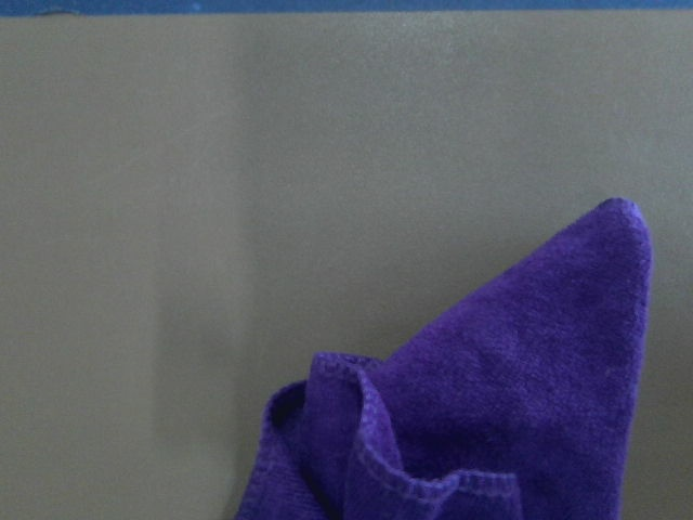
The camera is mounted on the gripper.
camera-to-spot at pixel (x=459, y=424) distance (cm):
14.4
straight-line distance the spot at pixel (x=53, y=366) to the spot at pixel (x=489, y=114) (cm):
18.5
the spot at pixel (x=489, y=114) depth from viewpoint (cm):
17.9
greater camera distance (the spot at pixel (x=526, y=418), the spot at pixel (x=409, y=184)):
spot at pixel (x=409, y=184)
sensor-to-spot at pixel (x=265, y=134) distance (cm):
18.5
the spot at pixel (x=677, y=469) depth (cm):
16.7
